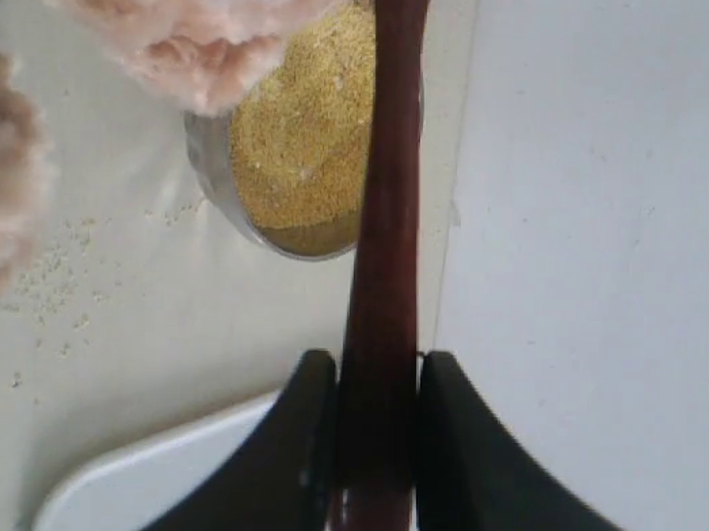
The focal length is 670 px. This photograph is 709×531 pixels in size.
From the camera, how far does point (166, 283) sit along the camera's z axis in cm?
35.6

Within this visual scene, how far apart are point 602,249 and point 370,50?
236mm

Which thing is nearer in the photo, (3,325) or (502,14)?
(3,325)

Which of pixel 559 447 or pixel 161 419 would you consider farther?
pixel 559 447

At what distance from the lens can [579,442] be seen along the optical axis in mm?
524

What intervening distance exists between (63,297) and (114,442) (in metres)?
0.092

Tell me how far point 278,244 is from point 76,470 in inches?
5.93

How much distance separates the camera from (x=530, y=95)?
0.484 m

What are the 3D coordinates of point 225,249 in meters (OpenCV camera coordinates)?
(-0.073, -0.009, 0.381)

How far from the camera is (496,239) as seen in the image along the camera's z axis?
0.534m

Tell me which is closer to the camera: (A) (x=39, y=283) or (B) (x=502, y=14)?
(A) (x=39, y=283)

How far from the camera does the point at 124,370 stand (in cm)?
35.4

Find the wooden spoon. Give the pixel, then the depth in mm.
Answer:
(391, 197), 109 mm

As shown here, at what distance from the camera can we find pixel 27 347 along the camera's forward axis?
310mm

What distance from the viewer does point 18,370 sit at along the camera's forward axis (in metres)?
0.310

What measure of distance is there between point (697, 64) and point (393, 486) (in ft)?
1.298

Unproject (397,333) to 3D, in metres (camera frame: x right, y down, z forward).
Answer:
(0.007, 0.011, 0.107)

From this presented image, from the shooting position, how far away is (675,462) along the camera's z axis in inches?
18.65
